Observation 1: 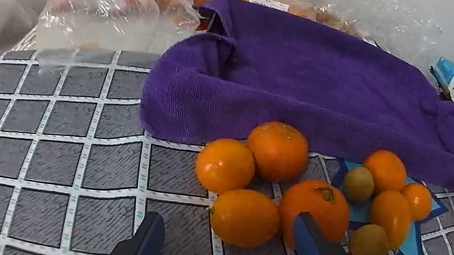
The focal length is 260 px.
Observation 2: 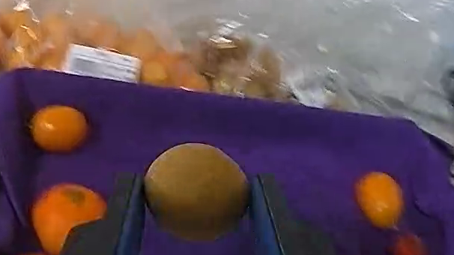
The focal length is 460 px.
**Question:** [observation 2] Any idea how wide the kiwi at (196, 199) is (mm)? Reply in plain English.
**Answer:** The width across the kiwi at (196, 199) works out to 27 millimeters.

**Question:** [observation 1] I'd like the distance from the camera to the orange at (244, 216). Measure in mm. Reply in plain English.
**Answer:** The distance from the camera to the orange at (244, 216) is 122 millimeters.

